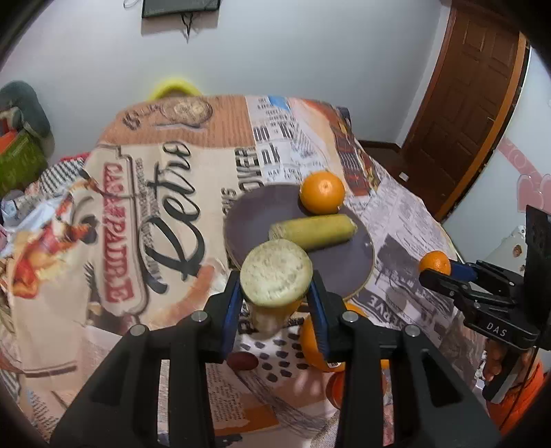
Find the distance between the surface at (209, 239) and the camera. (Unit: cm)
24.7 centimeters.
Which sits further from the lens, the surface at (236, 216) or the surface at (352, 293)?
The surface at (236, 216).
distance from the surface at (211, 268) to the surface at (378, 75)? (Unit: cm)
181.6 centimeters.
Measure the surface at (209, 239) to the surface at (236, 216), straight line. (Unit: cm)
4.3 centimeters.
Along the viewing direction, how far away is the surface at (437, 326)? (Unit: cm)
20.7 centimeters.
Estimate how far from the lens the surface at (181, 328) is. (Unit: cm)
6.9 centimeters.
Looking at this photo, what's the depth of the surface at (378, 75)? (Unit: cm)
124.0 centimeters.
